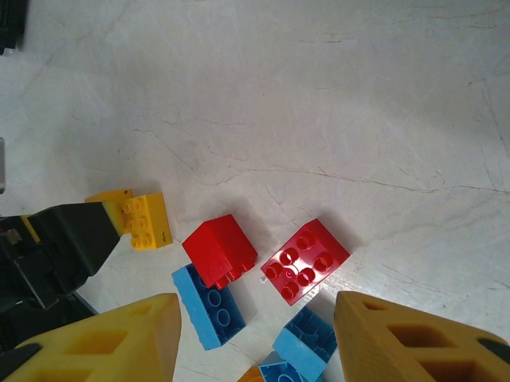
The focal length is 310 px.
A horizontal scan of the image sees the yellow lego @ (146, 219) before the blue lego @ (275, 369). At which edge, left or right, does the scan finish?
right
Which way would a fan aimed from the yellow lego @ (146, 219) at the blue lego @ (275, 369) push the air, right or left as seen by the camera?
right
